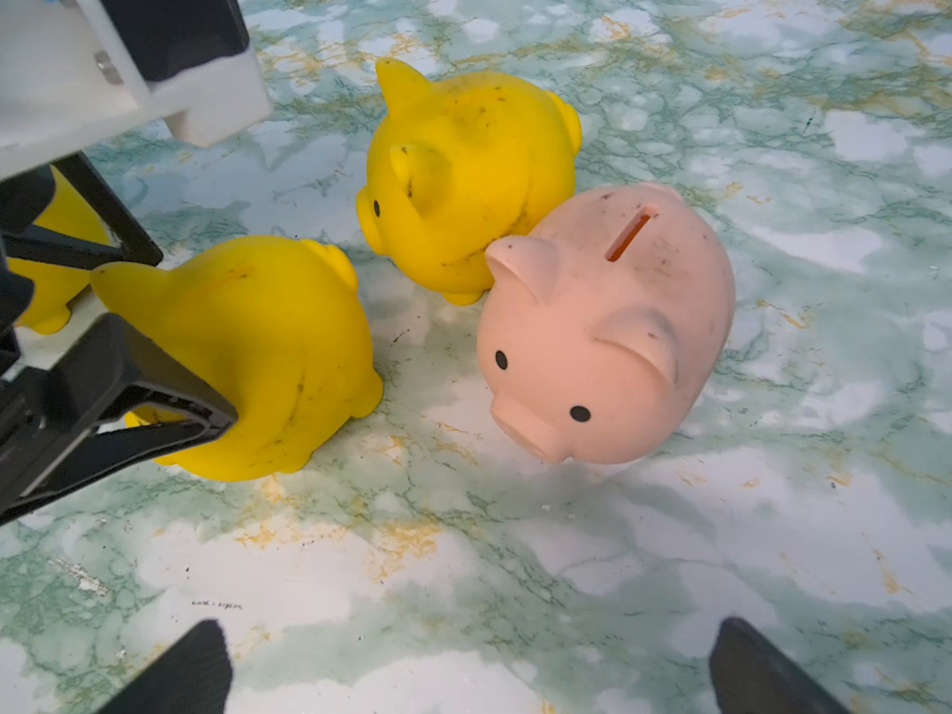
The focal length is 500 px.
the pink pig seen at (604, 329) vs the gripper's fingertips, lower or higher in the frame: higher
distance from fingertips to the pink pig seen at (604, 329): 4 inches
